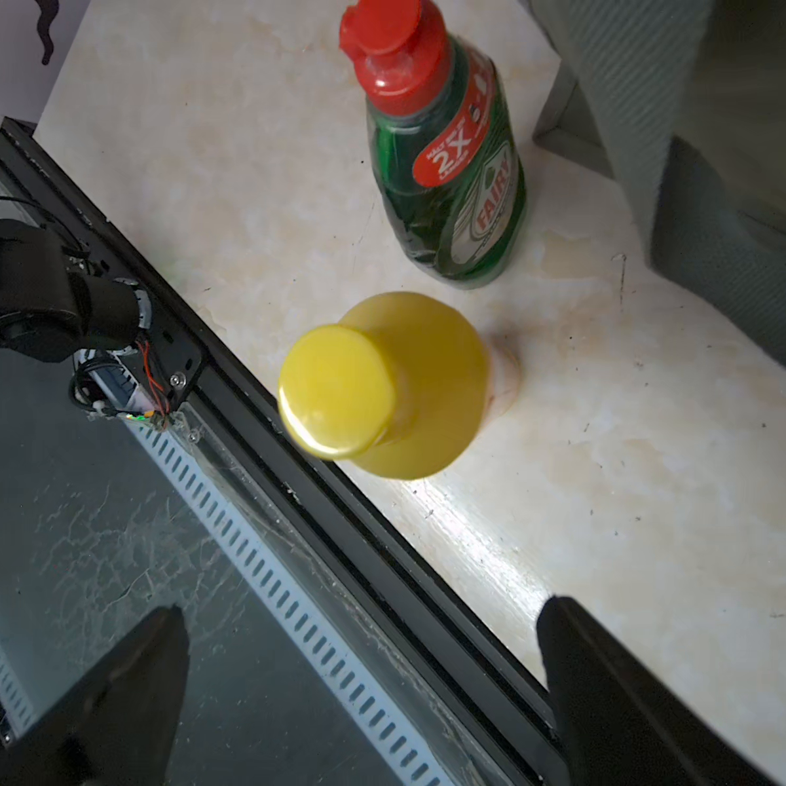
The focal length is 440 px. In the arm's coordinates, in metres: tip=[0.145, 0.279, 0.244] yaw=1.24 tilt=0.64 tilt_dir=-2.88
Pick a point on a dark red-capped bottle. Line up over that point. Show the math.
Dark red-capped bottle: at (446, 163)
Where the gripper would land: (495, 475)
Offset right in the image ≈ 0.001 m
Offset up in the image ≈ 0.132 m
Image right, in the arm's axes = (cos(yaw), sin(yaw)) = (cos(1.24), sin(1.24)) = (0.325, 0.946)
Image up, in the arm's axes = (-sin(yaw), cos(yaw)) = (-0.946, 0.325)
Move = offset right × image right + offset up × image up = 0.001 × (0.325, 0.946) + 0.132 × (-0.946, 0.325) = (-0.125, 0.044) m
New position = tip + move = (0.145, 0.279) + (-0.125, 0.044) = (0.020, 0.323) m
Distance to move = √((-0.125)² + 0.044²) = 0.133 m
Already lined up (within 0.02 m)? 0.133 ≥ 0.02, so no
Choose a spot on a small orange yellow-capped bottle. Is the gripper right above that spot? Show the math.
Small orange yellow-capped bottle: at (384, 388)
Where the gripper would land: (495, 475)
Offset right in the image ≈ 0.006 m (as if seen from straight overhead; perspective puts the point's pixel left of the landing spot)
Offset up in the image ≈ 0.048 m
Image right, in the arm's axes = (cos(yaw), sin(yaw)) = (cos(1.24), sin(1.24)) = (0.325, 0.946)
Image up, in the arm's axes = (-sin(yaw), cos(yaw)) = (-0.946, 0.325)
Move = offset right × image right + offset up × image up = 0.006 × (0.325, 0.946) + 0.048 × (-0.946, 0.325) = (-0.043, 0.021) m
New position = tip + move = (0.145, 0.279) + (-0.043, 0.021) = (0.102, 0.300) m
Distance to move = √((-0.043)² + 0.021²) = 0.048 m
Lined up (within 0.02 m)? 0.048 ≥ 0.02, so no
